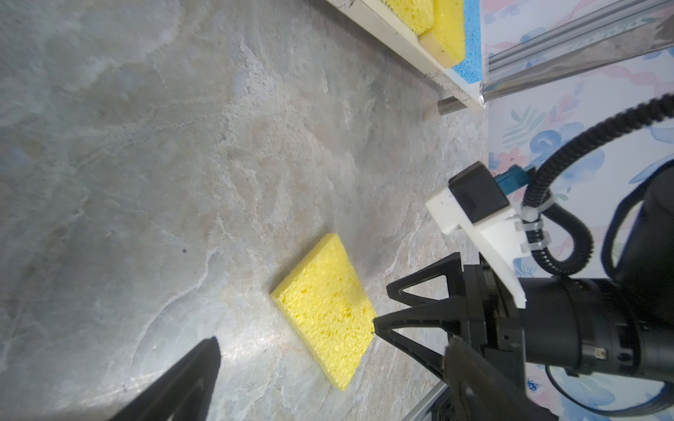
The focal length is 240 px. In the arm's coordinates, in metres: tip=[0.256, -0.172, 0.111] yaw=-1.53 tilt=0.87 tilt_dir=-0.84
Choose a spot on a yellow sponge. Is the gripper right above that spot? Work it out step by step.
Yellow sponge: at (319, 297)
Where the gripper would land: (231, 297)
Gap right in the picture ~ 0.072 m
Gap up in the picture ~ -0.011 m
Picture right, in the arm's axes = (cos(yaw), sin(yaw)) = (cos(-1.53), sin(-1.53)) = (0.041, -0.999)
Picture up, in the arm's axes = (-sin(yaw), cos(yaw)) = (0.999, 0.041)
Move = gap right * picture right + gap up * picture up = 0.072 * (0.041, -0.999) + (-0.011) * (0.999, 0.041) = (-0.008, -0.072) m
Target = tip + move = (0.256, -0.172) + (-0.008, -0.072) = (0.248, -0.244) m
Distance to move = sqrt((-0.008)**2 + (-0.072)**2) = 0.072 m
Lined up (within 0.02 m)? 0.072 >= 0.02, so no
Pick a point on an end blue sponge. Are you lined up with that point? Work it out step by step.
End blue sponge: at (469, 69)
Where the gripper would land: (231, 297)
Gap right in the picture ~ 0.254 m
Gap up in the picture ~ 0.229 m
Picture right, in the arm's axes = (cos(yaw), sin(yaw)) = (cos(-1.53), sin(-1.53)) = (0.041, -0.999)
Picture up, in the arm's axes = (-sin(yaw), cos(yaw)) = (0.999, 0.041)
Move = gap right * picture right + gap up * picture up = 0.254 * (0.041, -0.999) + 0.229 * (0.999, 0.041) = (0.239, -0.244) m
Target = tip + move = (0.256, -0.172) + (0.239, -0.244) = (0.495, -0.416) m
Distance to move = sqrt(0.239**2 + (-0.244)**2) = 0.342 m
Lined up (within 0.02 m)? 0.342 >= 0.02, so no
